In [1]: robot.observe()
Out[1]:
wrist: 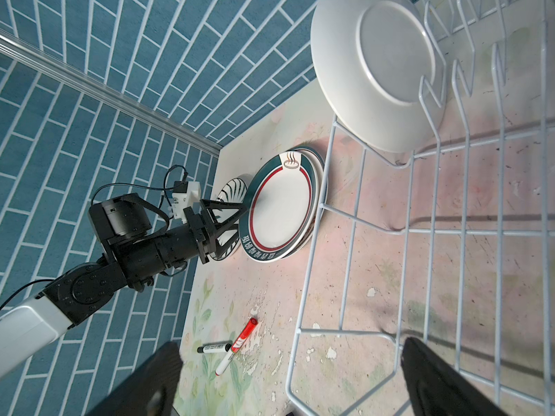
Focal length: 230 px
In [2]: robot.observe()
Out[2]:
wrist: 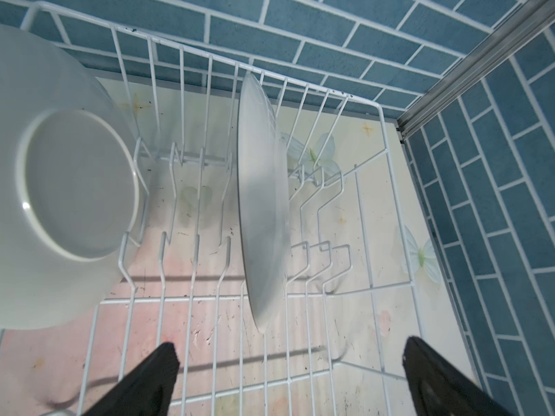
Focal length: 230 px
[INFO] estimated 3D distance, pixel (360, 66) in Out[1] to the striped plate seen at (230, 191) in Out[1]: 0.485m
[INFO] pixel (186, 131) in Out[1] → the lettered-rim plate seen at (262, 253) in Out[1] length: 0.568m
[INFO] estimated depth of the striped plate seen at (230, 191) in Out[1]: 0.655m
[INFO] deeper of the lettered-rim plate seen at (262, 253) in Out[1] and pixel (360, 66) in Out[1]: The lettered-rim plate seen at (262, 253) in Out[1]
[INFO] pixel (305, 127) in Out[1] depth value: 0.486m
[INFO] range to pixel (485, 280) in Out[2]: 0.389m
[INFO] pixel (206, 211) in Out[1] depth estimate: 0.387m
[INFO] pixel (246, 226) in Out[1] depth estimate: 0.480m
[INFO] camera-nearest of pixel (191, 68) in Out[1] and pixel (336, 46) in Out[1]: Pixel (336, 46) in Out[1]
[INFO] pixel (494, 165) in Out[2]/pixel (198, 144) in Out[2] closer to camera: Pixel (198, 144) in Out[2]
